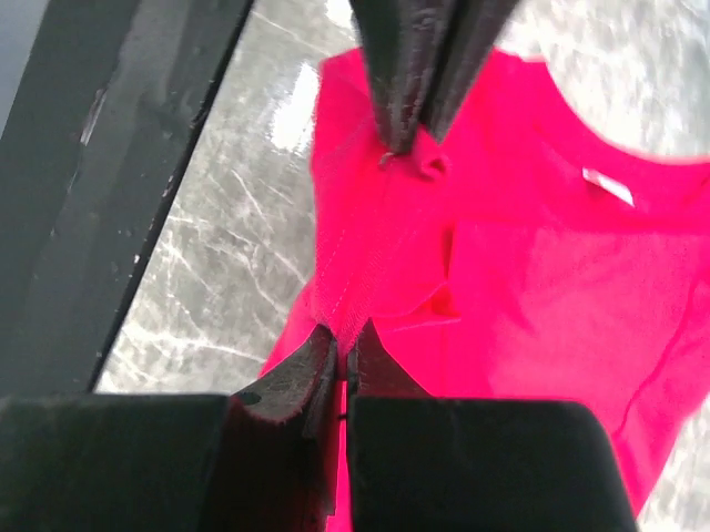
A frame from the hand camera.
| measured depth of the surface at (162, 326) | 32.1 cm |
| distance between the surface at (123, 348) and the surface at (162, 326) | 3.5 cm |
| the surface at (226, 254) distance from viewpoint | 31.5 cm |
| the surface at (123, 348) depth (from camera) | 32.2 cm |
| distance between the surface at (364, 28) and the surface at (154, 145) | 25.7 cm |
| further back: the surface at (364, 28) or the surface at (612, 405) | the surface at (612, 405) |
